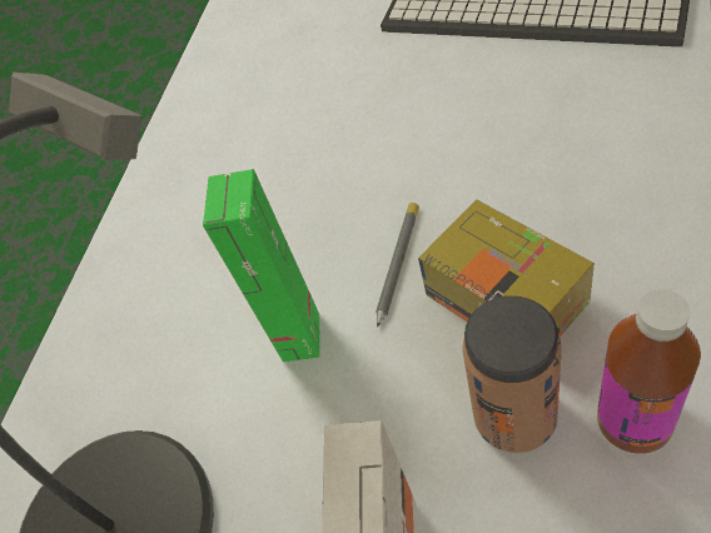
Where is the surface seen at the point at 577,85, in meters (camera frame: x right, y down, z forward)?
(0.248, -0.201, 0.808)

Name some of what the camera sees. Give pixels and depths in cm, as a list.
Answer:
- marker [397, 263]: 70.1 cm
- box [503, 267]: 61.3 cm
- jar [513, 372]: 47.4 cm

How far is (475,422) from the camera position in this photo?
589 mm

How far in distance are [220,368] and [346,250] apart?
0.559ft

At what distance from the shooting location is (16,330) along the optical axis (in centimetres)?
170.0

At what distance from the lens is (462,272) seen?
618mm

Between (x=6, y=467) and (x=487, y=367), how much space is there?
46.4 centimetres

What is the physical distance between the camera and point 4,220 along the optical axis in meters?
1.934

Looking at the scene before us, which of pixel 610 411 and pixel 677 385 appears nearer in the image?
pixel 677 385

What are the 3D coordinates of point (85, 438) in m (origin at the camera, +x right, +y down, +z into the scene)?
(-0.248, 0.158, 0.669)

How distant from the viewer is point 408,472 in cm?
58.9

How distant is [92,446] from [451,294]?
0.344 meters

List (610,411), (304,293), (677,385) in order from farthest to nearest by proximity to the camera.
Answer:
(304,293), (610,411), (677,385)

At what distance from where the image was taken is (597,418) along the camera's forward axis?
0.579 m

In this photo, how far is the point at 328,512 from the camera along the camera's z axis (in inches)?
16.33

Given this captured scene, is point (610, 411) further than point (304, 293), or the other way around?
point (304, 293)

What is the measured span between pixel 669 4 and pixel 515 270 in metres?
0.439

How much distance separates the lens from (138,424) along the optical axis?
0.666 meters
